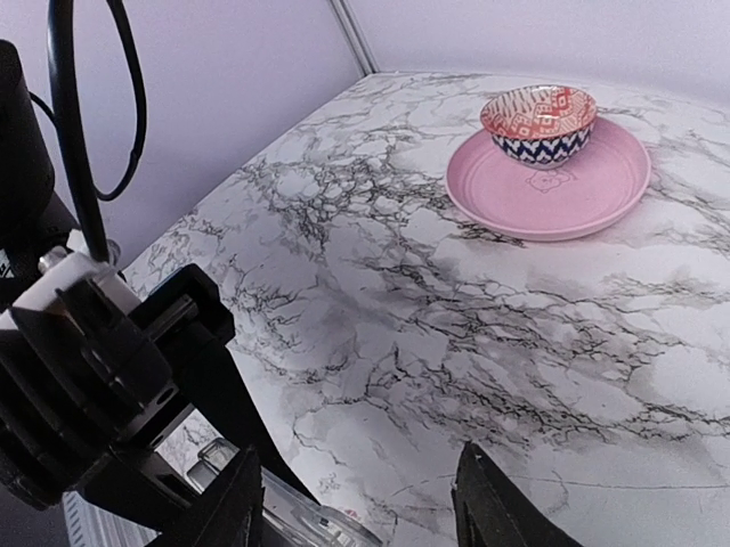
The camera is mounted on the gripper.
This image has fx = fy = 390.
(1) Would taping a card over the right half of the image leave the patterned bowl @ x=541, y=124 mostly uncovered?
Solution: No
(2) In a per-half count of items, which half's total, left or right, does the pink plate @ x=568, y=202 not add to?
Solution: Left
